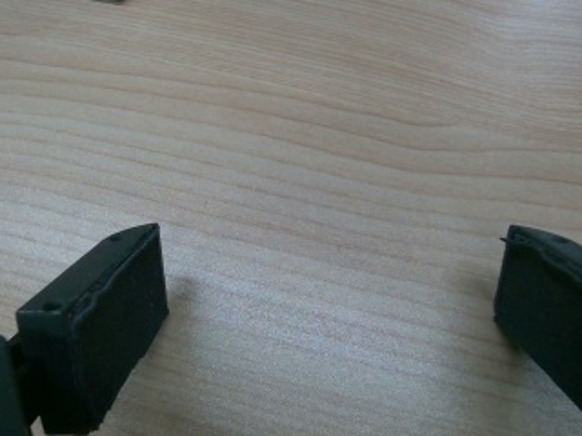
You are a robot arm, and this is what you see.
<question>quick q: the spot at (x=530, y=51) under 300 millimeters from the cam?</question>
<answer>Yes</answer>
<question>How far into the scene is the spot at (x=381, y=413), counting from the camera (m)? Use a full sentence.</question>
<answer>The spot at (x=381, y=413) lies at roughly 0.092 meters from the camera.</answer>
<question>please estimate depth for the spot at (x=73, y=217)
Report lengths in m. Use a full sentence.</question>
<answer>The depth of the spot at (x=73, y=217) is 0.117 meters.</answer>
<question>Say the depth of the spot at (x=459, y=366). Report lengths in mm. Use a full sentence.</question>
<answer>From the lens, the spot at (x=459, y=366) is about 96 millimeters away.</answer>
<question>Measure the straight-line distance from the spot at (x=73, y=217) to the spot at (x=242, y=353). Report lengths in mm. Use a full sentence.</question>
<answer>The spot at (x=73, y=217) and the spot at (x=242, y=353) are 65 millimeters apart.</answer>
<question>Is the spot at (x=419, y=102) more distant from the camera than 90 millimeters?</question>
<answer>Yes</answer>
